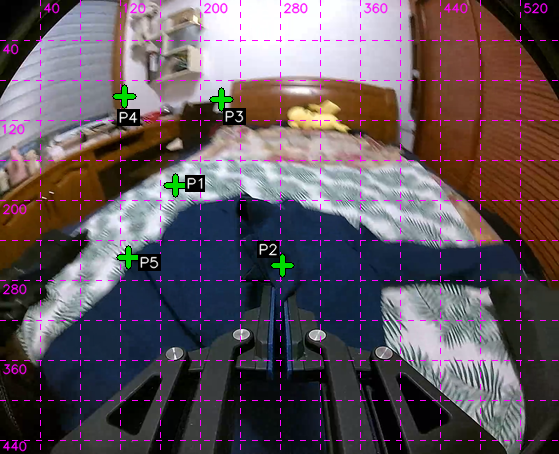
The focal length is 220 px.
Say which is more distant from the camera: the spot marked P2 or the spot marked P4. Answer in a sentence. That would be the spot marked P4.
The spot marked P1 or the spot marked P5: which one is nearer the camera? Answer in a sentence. Pretty sure it's the spot marked P5.
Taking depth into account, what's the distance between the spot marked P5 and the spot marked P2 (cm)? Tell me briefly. About 28.6cm, straight-line.
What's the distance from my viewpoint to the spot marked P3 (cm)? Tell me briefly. Maybe 161.9cm.
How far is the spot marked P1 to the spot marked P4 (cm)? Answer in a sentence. It comes to 161.2cm.
